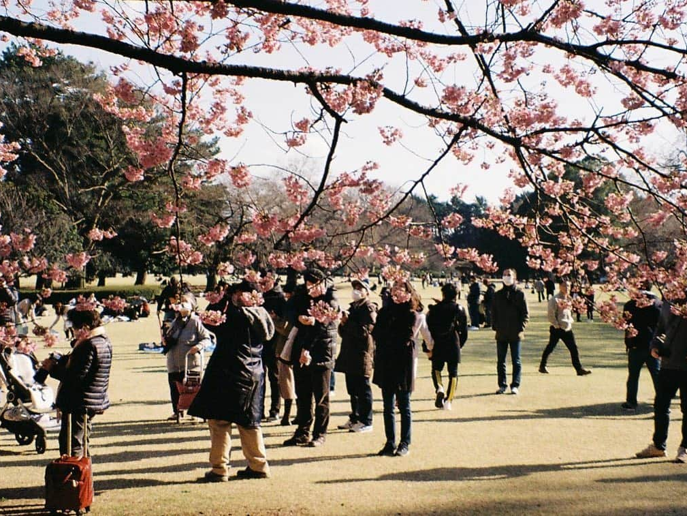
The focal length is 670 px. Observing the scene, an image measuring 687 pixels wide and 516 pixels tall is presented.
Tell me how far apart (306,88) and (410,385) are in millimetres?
3209

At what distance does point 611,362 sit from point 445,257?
9973 millimetres

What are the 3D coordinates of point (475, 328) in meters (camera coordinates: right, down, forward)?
(4.45, 2.36, 22.71)

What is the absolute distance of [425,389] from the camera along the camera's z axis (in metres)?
10.8

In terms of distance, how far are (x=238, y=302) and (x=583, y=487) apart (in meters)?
3.35

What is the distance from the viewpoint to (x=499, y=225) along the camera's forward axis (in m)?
6.76

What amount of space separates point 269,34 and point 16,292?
33.8 feet

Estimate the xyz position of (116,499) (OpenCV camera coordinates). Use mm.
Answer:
(-1822, 1937, 5395)

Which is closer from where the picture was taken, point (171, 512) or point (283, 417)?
point (171, 512)

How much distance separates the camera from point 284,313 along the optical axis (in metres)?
8.37

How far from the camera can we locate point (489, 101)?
17.4ft

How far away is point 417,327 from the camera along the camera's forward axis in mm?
7460

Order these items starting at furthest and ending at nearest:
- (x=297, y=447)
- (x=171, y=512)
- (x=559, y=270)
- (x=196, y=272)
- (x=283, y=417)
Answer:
(x=196, y=272), (x=283, y=417), (x=297, y=447), (x=559, y=270), (x=171, y=512)

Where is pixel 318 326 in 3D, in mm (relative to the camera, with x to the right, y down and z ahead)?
(-264, 741, 7252)

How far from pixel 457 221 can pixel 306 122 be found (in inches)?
79.4

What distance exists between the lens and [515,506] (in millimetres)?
5266

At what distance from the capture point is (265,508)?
5.14 meters

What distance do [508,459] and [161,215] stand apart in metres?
4.24

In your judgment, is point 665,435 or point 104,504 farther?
point 665,435

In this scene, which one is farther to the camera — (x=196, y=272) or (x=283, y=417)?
(x=196, y=272)

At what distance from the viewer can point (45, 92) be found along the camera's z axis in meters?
31.3

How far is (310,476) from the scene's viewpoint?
603 centimetres

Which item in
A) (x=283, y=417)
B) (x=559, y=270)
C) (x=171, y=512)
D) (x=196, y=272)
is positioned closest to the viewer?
(x=171, y=512)
